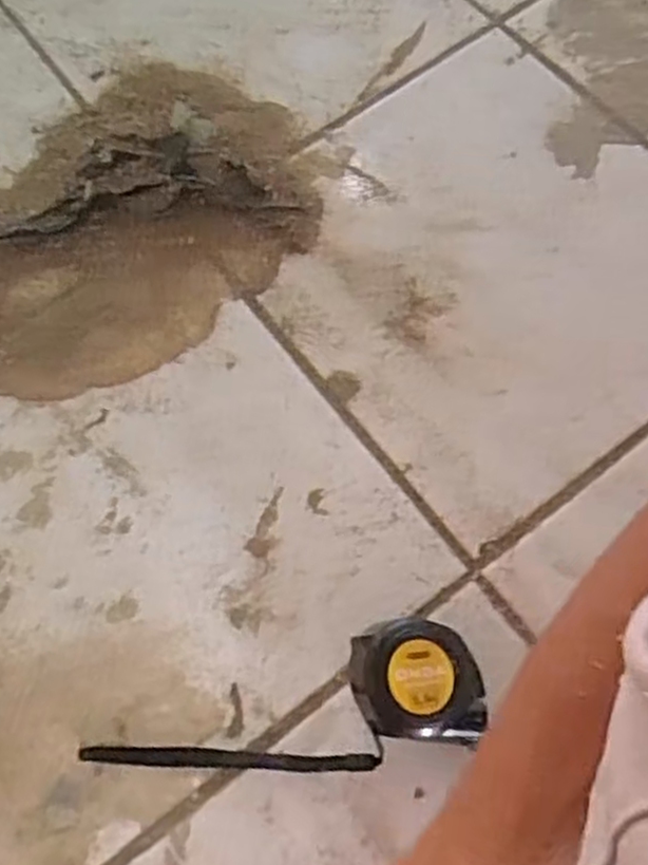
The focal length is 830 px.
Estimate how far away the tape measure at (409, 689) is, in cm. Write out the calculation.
Endpoints: (348, 679), (483, 679)
Actual span ≈ 7.1 cm
Apparent span = 483 - 348 = 135 px
Depth = focal length · actual span / apparent span = 830 · 7.1 / 135 = 43.7 cm
